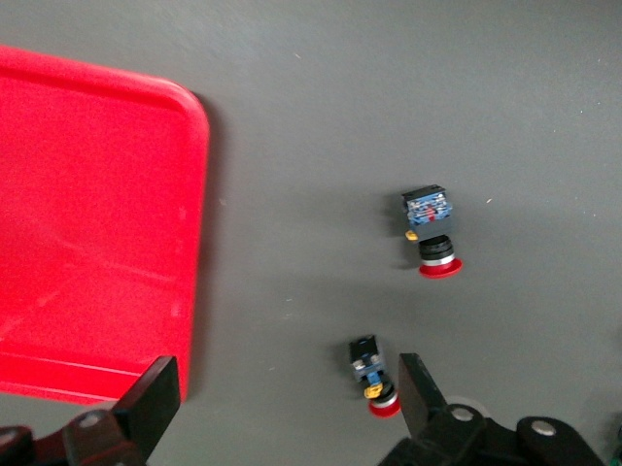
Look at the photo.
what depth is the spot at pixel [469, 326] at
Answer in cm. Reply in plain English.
The distance from the camera to the spot at pixel [469, 326] is 38.4 cm.

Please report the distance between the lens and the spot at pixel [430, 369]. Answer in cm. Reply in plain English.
Looking through the camera, the spot at pixel [430, 369] is about 40.2 cm away.

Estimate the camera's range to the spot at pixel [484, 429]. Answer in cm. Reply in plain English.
The camera sees the spot at pixel [484, 429] at a depth of 9.9 cm.

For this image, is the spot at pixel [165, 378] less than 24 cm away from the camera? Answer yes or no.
Yes

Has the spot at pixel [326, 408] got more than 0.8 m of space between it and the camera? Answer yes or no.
No

